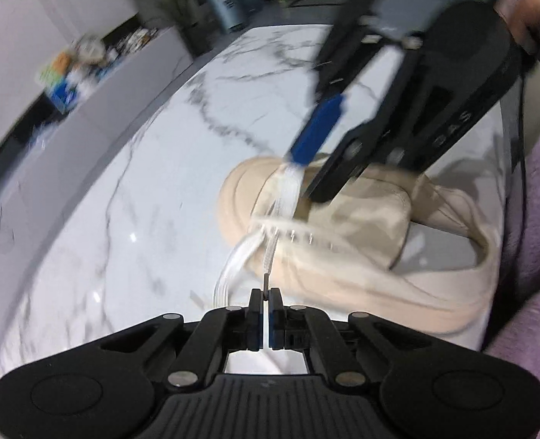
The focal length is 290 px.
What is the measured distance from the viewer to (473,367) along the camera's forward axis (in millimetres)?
53

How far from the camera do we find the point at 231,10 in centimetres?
169.0

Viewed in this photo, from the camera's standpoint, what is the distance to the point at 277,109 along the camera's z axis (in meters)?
0.38

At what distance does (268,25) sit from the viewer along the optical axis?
5.606 feet

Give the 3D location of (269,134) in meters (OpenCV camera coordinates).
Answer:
(-0.001, -0.107, 0.351)

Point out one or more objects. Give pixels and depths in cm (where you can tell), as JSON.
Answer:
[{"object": "marble table", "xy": [120, 216], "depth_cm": 35.8}, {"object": "aglet", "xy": [265, 283]}, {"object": "lace", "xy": [270, 253]}, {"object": "beige shoe", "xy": [362, 239]}]

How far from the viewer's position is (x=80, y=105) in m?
1.15

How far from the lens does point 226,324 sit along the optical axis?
0.10m

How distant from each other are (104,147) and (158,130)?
3.824 feet

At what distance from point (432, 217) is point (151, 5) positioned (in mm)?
2071

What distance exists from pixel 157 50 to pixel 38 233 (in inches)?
48.35

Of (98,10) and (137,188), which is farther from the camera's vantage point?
(98,10)

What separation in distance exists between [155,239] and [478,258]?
1.094 ft

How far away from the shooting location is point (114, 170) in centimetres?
43.1

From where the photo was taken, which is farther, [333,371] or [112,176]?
[112,176]

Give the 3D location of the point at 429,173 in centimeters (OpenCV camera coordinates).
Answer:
(16.1, -4.7, 25.5)

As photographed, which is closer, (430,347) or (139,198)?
(430,347)

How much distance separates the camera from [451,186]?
0.24m
